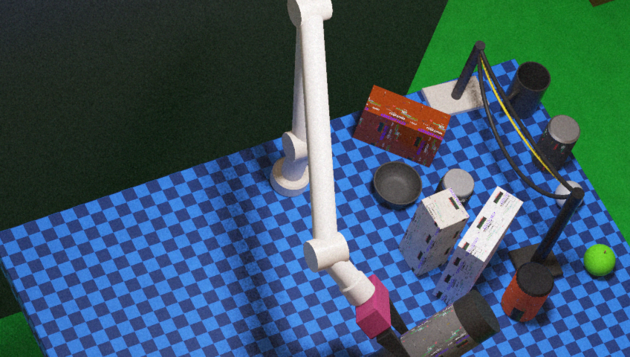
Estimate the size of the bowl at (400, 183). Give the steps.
Actual size ≈ 9.2 cm
Endpoints: (374, 183), (421, 183)
Size in the image = 421 - 374 = 47 px
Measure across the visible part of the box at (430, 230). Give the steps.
Actual size ≈ 9.5 cm
Endpoints: (411, 220), (455, 243)
Size in the image = sqrt((455 - 411)^2 + (243 - 220)^2) = 50 px
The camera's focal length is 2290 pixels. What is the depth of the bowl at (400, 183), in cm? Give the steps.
Depth = focal length * actual size / size in the image = 2290 * 9.2 / 47 = 448.3 cm
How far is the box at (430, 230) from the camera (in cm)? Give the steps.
Depth = focal length * actual size / size in the image = 2290 * 9.5 / 50 = 435.1 cm
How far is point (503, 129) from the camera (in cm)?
455.9
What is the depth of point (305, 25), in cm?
405.1
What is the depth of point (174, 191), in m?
4.33
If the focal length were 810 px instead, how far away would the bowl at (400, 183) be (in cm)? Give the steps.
Depth = focal length * actual size / size in the image = 810 * 9.2 / 47 = 158.6 cm
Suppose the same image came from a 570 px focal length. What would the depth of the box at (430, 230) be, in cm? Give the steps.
Depth = focal length * actual size / size in the image = 570 * 9.5 / 50 = 108.3 cm
